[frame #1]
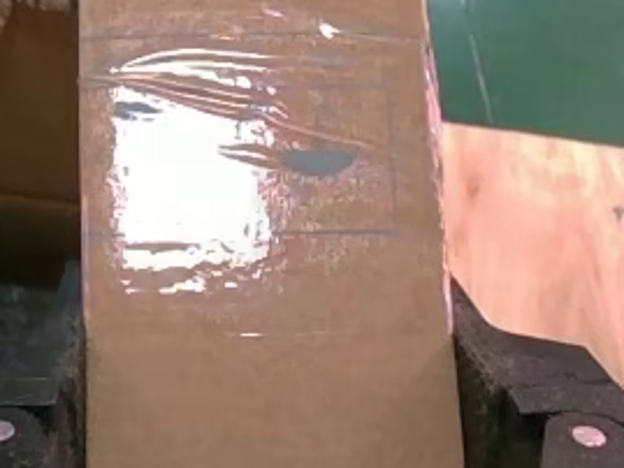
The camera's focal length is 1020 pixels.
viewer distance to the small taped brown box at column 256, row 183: 14.7cm.
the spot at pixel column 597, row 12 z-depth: 175.5cm.
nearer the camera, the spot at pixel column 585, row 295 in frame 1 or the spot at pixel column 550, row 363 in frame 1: The spot at pixel column 550, row 363 in frame 1.
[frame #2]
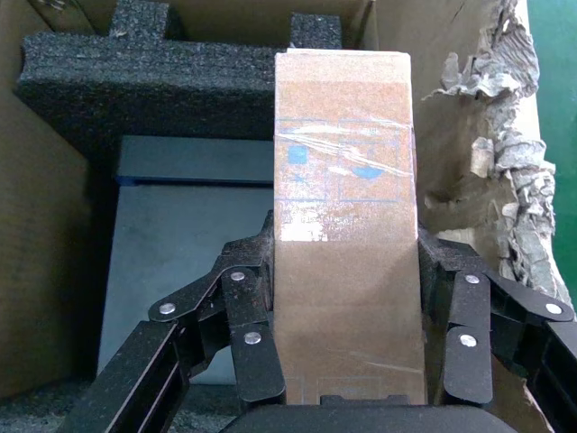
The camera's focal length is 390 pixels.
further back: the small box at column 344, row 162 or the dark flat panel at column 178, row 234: The dark flat panel.
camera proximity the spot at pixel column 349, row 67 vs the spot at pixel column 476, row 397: The spot at pixel column 476, row 397.
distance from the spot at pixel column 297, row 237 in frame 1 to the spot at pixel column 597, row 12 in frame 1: 171.4cm.
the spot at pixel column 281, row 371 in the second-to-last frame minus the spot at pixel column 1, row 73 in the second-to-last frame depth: -29.9cm.
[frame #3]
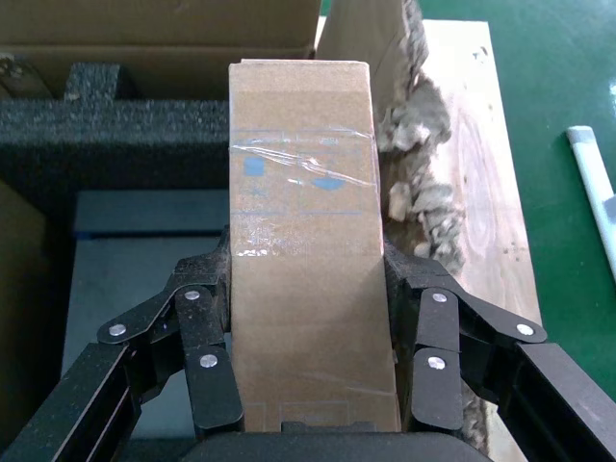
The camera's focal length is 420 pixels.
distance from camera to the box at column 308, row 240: 14.5cm.
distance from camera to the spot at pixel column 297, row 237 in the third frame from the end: 14.6cm.
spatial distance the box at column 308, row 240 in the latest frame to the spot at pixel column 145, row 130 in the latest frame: 23.6cm.
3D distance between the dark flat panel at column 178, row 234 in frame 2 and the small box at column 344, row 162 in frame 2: 26.0cm.
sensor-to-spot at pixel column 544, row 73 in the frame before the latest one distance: 113.3cm.
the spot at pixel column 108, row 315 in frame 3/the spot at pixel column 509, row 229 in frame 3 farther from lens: The spot at pixel column 509, row 229 in frame 3.
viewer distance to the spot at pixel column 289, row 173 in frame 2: 14.6cm.
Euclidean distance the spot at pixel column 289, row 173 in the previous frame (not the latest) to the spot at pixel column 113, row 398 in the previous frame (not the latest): 9.1cm.
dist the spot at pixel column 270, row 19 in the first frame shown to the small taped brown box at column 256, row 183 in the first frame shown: 2.6cm.
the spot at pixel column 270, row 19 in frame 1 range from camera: 15.4cm.
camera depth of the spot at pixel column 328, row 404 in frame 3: 13.7cm.
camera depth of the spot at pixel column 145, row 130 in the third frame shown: 32.4cm.
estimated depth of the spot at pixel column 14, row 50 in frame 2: 31.9cm.
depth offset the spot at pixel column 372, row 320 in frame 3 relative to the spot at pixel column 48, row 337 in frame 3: -27.5cm.
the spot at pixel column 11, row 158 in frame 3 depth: 32.3cm.
